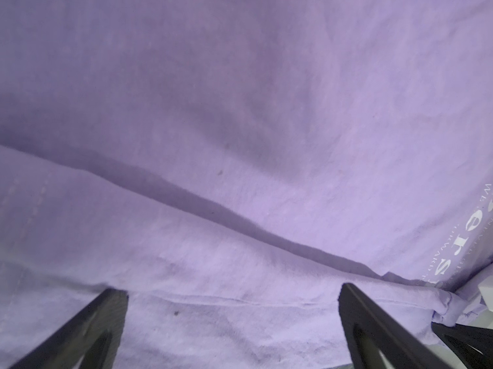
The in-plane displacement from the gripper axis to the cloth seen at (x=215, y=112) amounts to 0.6 centimetres left and 6.6 centimetres up.
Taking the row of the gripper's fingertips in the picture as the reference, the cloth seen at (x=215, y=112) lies above it.
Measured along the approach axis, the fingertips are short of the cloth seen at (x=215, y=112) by 3.2 centimetres.
